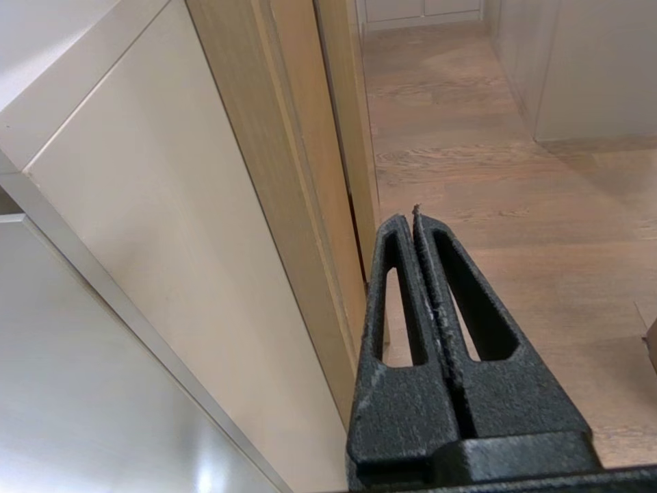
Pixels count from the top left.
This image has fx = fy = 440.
Operator: Would you say the spot at (583, 99) sits under 65 cm away from the camera? (yes/no)
Robot: no
Operator: At what distance from the camera does the spot at (587, 362) appear? I need it in centimeters.
Robot: 96.3
Operator: The spot at (406, 60) closer than the spot at (639, 26)? (yes/no)
Robot: no
